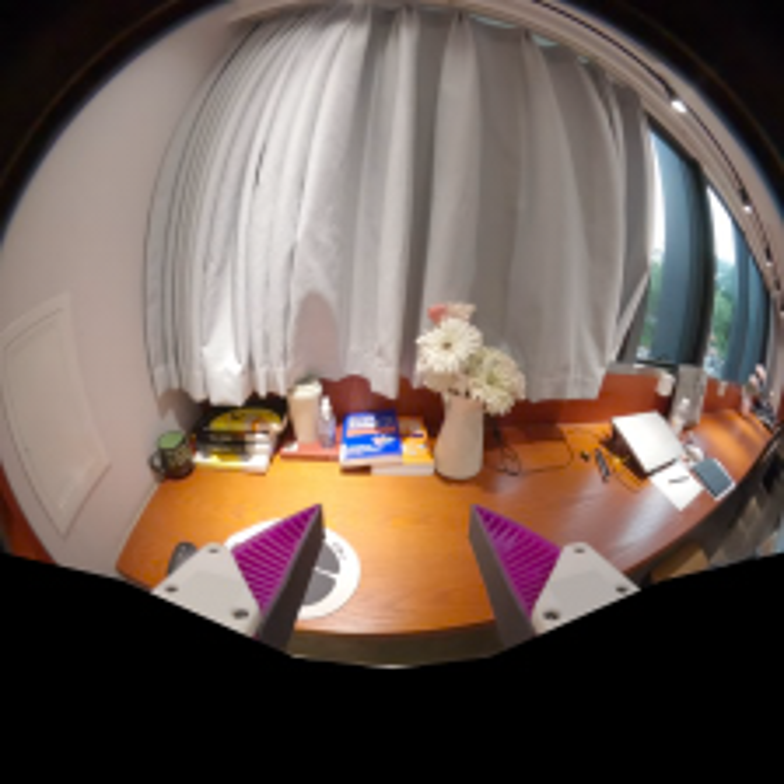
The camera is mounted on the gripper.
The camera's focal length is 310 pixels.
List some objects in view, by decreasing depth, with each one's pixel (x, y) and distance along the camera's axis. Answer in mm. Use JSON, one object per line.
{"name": "blue book", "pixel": [376, 435], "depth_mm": 770}
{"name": "black cable", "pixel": [509, 463], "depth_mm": 766}
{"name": "clear plastic bottle", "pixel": [327, 428], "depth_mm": 735}
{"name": "white flower vase", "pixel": [460, 442], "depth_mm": 686}
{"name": "white flower", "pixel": [439, 383], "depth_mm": 617}
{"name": "green mug", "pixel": [173, 456], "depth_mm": 581}
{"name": "white flower", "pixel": [446, 348], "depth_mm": 570}
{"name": "white flower", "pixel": [495, 383], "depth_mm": 568}
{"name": "round white mat", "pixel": [334, 579], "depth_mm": 449}
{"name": "black computer mouse", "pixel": [180, 554], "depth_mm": 396}

